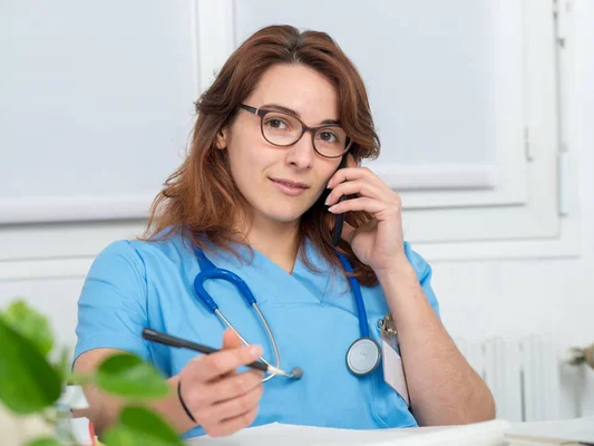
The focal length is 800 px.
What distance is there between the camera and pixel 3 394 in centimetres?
25

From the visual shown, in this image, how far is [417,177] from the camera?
207 cm

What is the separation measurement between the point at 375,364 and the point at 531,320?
962mm

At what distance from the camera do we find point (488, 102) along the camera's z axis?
7.02 ft

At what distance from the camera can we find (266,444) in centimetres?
83

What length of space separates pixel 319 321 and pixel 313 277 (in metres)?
0.12

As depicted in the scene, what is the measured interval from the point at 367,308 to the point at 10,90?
1.01m

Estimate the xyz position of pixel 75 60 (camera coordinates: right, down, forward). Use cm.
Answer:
(-53, -38, 190)

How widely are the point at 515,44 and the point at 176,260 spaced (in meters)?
1.24

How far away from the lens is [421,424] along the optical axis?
4.66 feet

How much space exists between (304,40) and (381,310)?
0.53 metres

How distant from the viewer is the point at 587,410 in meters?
2.22

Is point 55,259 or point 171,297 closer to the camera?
point 171,297

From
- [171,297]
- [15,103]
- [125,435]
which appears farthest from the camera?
[15,103]

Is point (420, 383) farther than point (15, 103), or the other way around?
point (15, 103)

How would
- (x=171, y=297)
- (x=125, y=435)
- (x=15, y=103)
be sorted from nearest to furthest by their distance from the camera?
(x=125, y=435) < (x=171, y=297) < (x=15, y=103)

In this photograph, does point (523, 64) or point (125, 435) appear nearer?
point (125, 435)

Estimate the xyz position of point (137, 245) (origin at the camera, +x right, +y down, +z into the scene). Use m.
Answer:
(-0.28, 0.04, 1.40)

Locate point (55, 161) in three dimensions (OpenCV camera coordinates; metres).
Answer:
(-0.57, -0.15, 1.90)

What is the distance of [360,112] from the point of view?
1.50 meters

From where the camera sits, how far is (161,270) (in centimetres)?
136

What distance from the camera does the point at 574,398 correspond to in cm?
222

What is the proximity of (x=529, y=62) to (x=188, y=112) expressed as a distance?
36.9 inches
